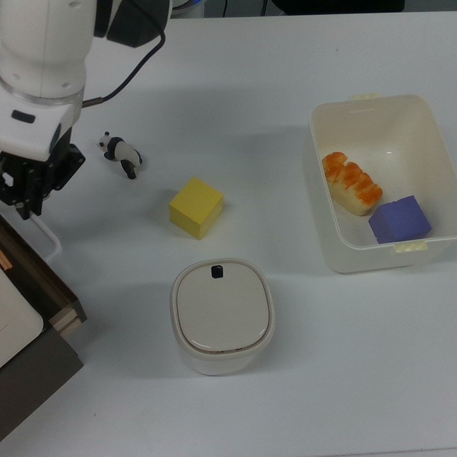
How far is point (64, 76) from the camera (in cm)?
54.0
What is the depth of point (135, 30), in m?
0.592
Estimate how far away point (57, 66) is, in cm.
52.2
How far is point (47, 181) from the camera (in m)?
0.691
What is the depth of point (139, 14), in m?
0.577
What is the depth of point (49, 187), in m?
0.721
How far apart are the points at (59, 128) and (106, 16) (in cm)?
12.5
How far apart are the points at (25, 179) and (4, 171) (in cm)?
2.8
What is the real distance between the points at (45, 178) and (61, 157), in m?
0.055
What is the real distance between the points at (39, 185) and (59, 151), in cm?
10.3
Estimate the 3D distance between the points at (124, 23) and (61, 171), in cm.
21.4
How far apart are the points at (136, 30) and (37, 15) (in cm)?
13.4
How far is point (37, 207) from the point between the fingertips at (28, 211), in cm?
2.3
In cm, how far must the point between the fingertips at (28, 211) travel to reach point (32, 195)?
2.9
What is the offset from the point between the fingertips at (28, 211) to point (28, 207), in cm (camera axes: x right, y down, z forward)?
0.8, -0.5, -2.9
